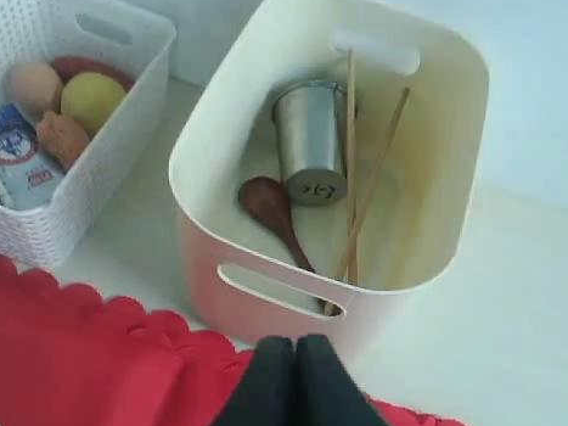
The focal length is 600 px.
The distance from the camera to the cup located at (309, 141) is 18.9 in.
The distance from the camera to pixel (9, 149) is 17.8 in.
The distance from the camera to pixel (225, 78) is 16.0 in.
The distance from the camera to pixel (434, 374) is 17.7 in.
The distance from the camera to pixel (44, 405) is 15.7 in.
The distance from the camera to pixel (412, 89) is 19.5 in.
